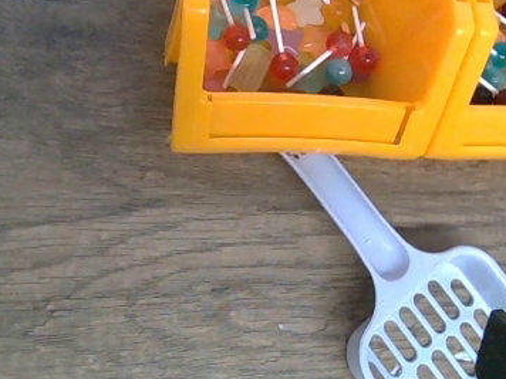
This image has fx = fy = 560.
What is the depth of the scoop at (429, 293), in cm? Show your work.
Physical size ≈ 8.3 cm
Edges: (346, 354), (485, 253)
Apparent size = √((485 - 346)² + (354 - 253)²) = 172 px
Depth = focal length × physical size / apparent size = 560 × 8.3 / 172 = 27.0 cm
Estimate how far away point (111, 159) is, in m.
0.262
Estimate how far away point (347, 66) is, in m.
0.285
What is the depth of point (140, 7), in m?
0.289
